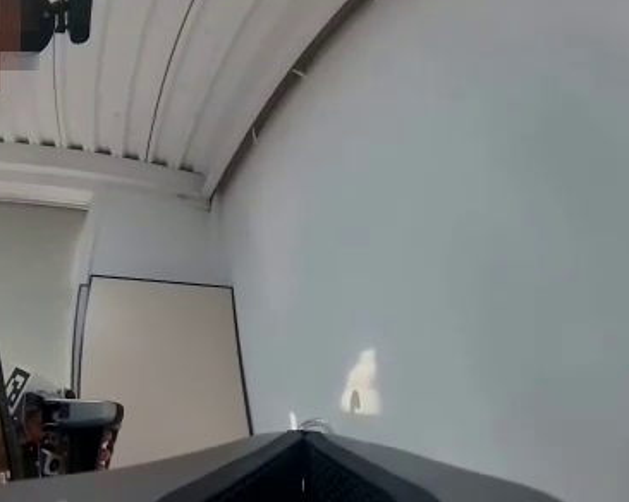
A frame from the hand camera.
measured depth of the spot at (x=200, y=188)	235 centimeters
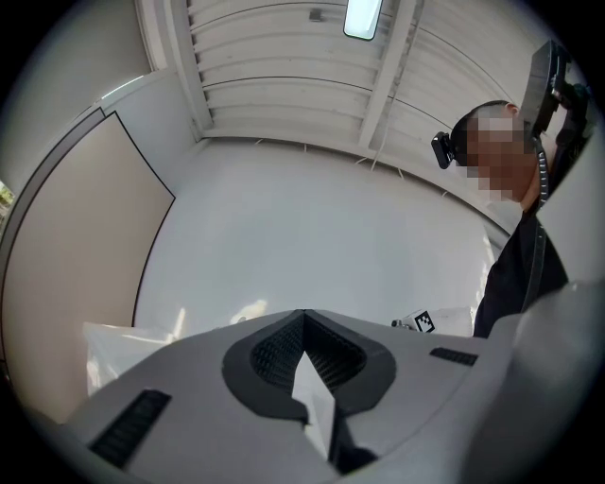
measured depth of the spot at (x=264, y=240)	95 centimeters
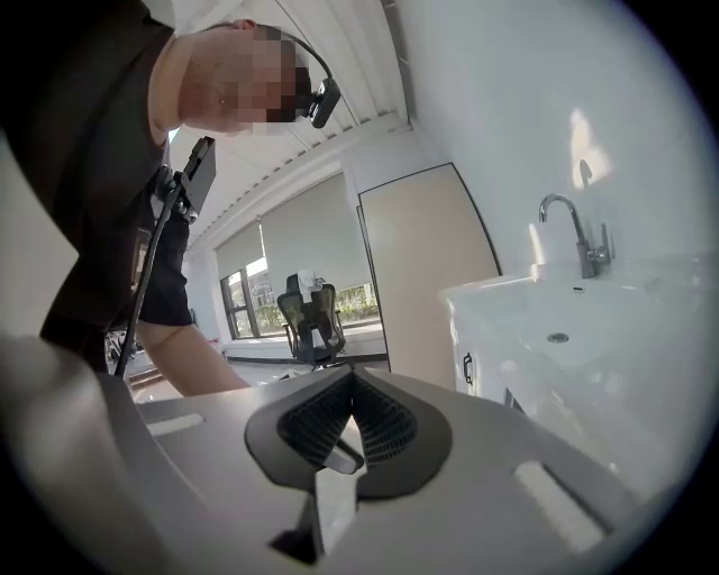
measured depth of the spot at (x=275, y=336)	293 centimeters
